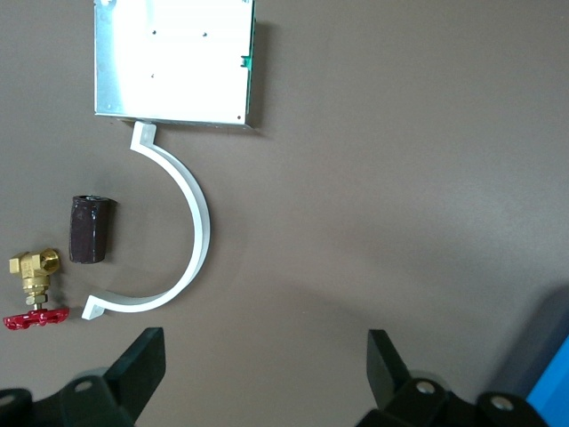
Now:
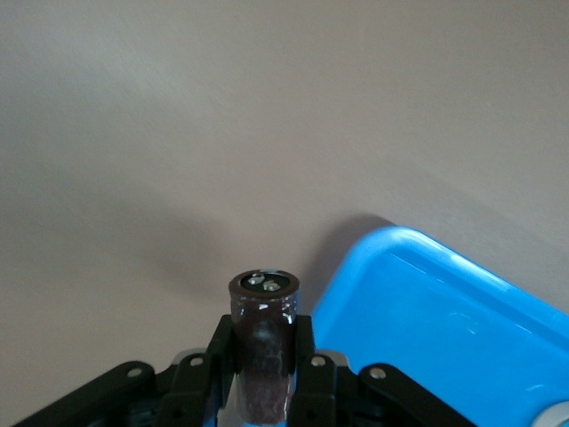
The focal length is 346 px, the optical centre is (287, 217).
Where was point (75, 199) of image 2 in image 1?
[336, 280]
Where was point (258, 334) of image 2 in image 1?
moved
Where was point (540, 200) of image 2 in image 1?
out of view
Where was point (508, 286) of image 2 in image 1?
out of view
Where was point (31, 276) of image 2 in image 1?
[302, 337]
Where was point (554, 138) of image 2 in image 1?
out of view
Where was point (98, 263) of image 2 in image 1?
[353, 327]
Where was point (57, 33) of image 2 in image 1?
[326, 160]
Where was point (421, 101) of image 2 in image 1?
out of view
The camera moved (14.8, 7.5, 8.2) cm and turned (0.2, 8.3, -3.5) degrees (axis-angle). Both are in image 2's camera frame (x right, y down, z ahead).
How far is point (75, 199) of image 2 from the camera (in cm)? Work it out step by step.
In image 1: (336, 280)
Lens distortion: small
With the camera's turn undone = (336, 280) rotated by (-0.2, -8.3, 3.5) degrees = (282, 282)
Disparity in x = 282 - 75 = 207 px
Pixels from centre = 282 - 287 = -5 px
Depth = (focal length · move right - pixels from centre · move ahead) / disparity = (346 · 14.8 - (-5) · 8.2) / 207 = (5120.8 - (-41)) / 207 = 5161.8 / 207 = 24.9 cm
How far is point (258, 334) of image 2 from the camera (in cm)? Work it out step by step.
In image 1: it moved, so can't triangulate
Depth by eye ≈ 14.0 cm
